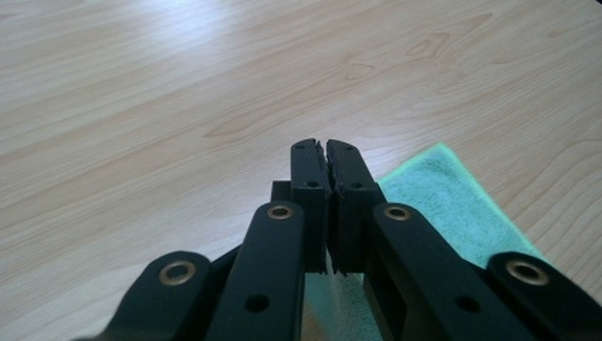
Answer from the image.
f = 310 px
depth reading for the spot at pixel x=148, y=131 (mm):
214
depth reading for the cloth @ x=453, y=205 (mm):
219
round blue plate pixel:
No round blue plate in this image
